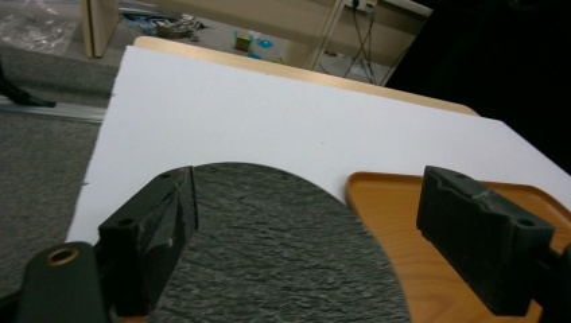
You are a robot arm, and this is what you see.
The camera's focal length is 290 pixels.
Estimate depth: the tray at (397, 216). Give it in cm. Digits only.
31.8
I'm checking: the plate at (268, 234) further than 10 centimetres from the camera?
yes
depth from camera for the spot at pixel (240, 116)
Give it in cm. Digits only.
36.4
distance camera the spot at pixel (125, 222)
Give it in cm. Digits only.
6.5
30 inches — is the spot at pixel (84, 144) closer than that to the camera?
no
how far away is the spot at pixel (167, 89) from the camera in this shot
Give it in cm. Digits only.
35.6
